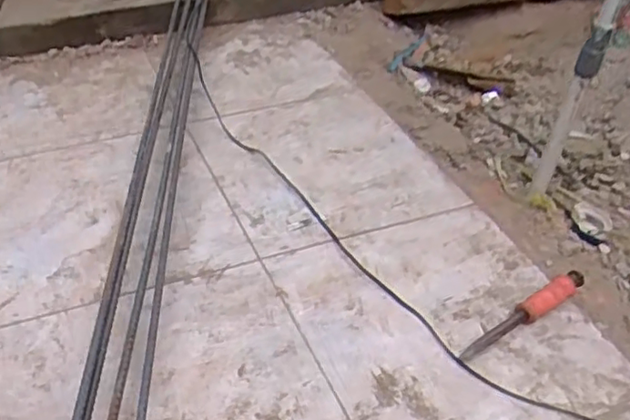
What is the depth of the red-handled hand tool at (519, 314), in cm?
85.7
